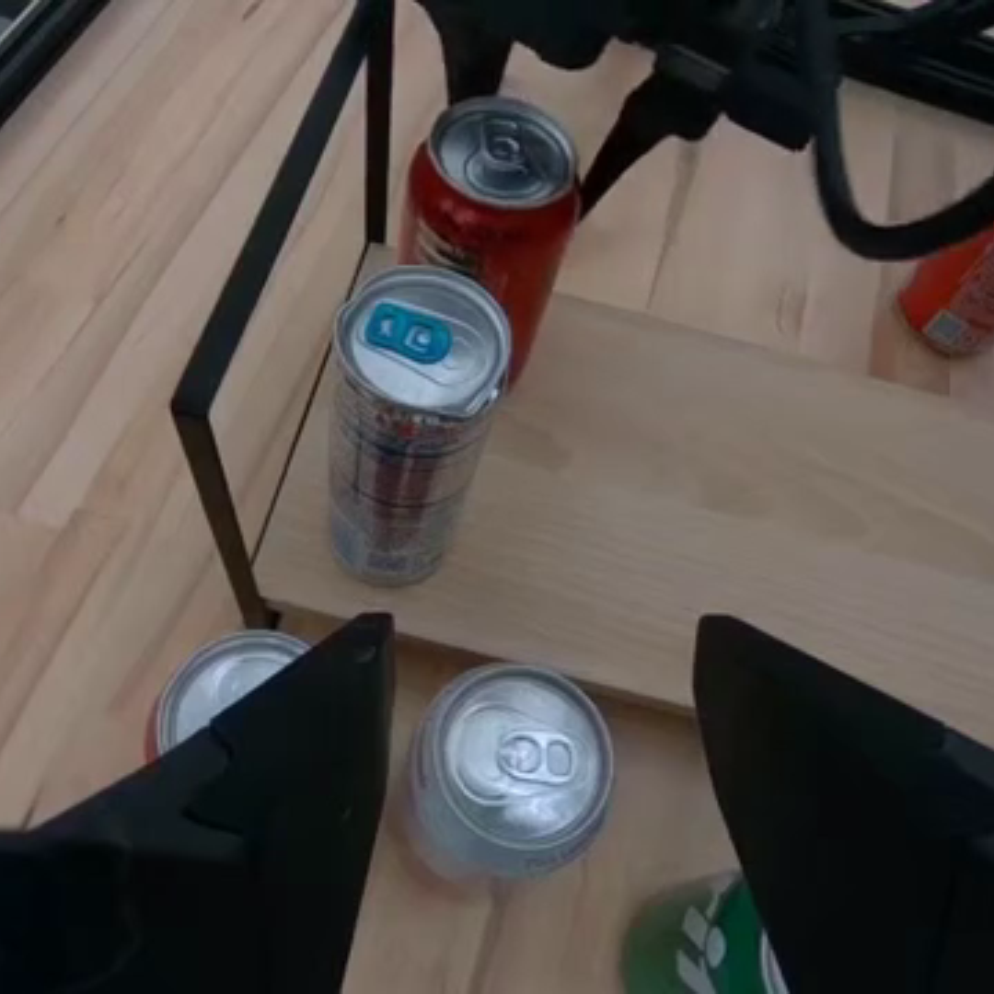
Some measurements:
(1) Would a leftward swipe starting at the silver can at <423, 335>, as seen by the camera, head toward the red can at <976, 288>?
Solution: No
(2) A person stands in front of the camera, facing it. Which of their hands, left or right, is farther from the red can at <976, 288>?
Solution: Right
